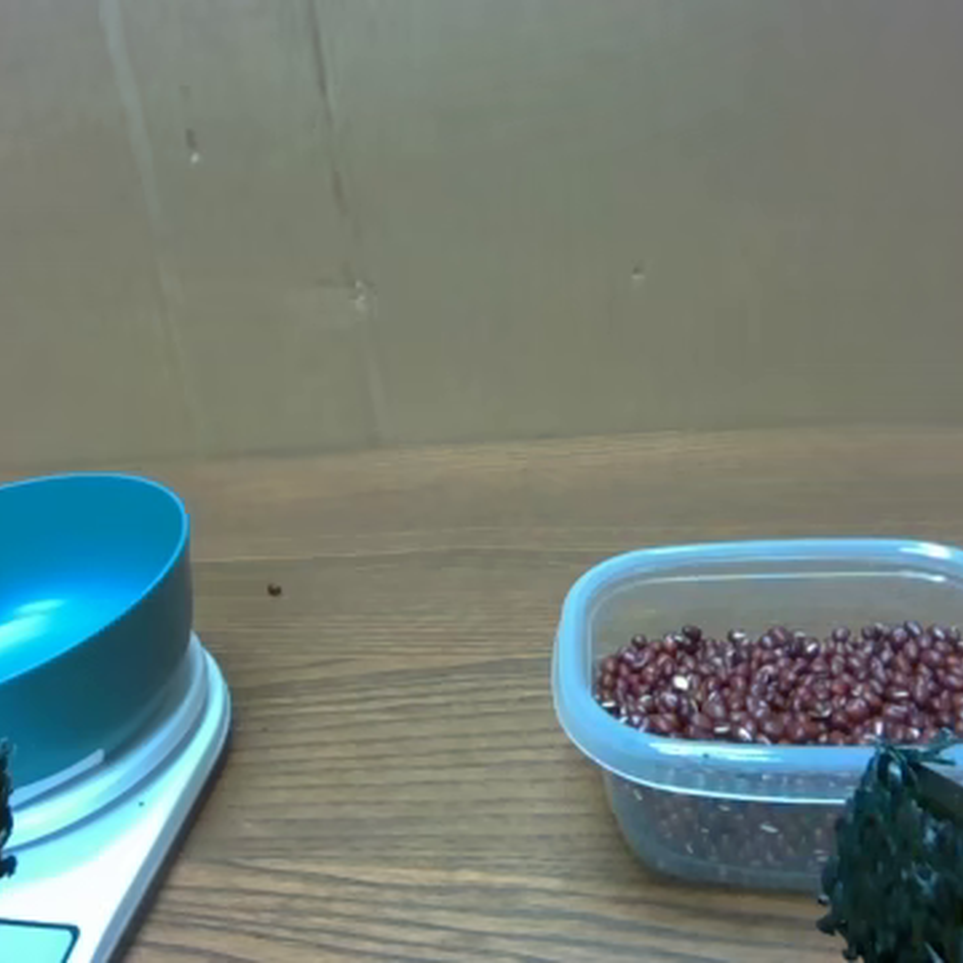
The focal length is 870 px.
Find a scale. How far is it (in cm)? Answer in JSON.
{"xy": [100, 817], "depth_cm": 31.2}
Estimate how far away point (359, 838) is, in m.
0.32
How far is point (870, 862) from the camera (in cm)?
9.2
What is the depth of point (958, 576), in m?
0.31
